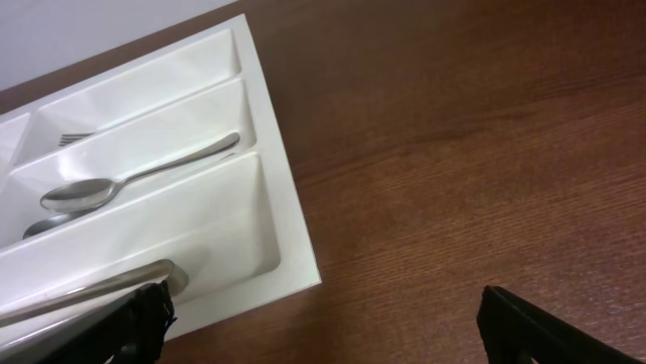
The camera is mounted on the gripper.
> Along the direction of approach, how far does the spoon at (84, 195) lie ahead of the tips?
Looks like 20.0 cm.
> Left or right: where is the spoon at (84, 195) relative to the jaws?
Left.
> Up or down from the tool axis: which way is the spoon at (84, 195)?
The gripper should go down.
